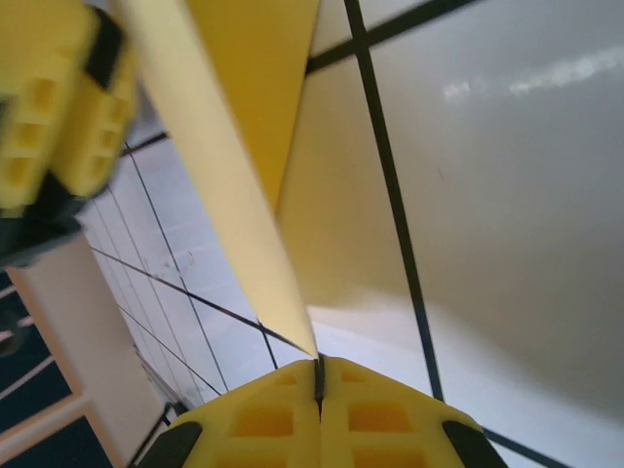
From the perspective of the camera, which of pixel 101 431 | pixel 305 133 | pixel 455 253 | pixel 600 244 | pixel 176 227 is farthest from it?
pixel 101 431

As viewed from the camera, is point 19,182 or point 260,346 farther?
point 260,346

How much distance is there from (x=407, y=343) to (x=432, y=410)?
0.04 metres

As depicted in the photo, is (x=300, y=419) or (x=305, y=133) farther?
(x=305, y=133)

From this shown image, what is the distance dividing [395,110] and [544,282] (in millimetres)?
45

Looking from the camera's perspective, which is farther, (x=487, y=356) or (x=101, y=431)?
(x=101, y=431)

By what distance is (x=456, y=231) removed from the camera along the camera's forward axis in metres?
0.08

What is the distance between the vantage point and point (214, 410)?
0.07 m

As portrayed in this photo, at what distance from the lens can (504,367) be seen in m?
0.09

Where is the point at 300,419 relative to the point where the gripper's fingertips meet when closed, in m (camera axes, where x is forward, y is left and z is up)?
(-0.029, 0.004, 0.004)

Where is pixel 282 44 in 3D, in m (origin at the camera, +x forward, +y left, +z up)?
(0.095, 0.007, 0.048)

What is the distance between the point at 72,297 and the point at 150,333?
0.718 feet

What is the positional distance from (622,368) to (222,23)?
0.12 metres

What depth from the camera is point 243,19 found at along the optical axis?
0.317 ft

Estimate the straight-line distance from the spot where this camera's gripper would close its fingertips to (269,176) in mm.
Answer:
61

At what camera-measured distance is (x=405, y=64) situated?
7.6cm

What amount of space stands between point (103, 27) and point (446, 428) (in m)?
0.15

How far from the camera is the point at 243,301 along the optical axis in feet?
0.63

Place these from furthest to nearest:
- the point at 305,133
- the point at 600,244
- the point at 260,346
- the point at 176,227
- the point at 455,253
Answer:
the point at 176,227
the point at 260,346
the point at 305,133
the point at 455,253
the point at 600,244

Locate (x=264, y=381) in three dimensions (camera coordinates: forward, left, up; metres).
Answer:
(0.078, 0.010, -0.029)

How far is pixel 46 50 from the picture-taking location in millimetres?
97

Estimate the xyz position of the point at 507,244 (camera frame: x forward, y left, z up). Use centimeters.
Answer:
(7.5, -3.8, -0.1)

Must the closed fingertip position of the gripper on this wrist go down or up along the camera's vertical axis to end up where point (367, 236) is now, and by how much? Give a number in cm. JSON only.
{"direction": "up", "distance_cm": 3.5}

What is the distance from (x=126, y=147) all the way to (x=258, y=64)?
0.18 metres

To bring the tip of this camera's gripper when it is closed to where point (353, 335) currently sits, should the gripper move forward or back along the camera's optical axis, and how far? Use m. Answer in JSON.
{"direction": "forward", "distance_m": 0.036}

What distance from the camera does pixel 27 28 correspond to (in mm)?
96

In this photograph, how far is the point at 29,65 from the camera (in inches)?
3.72
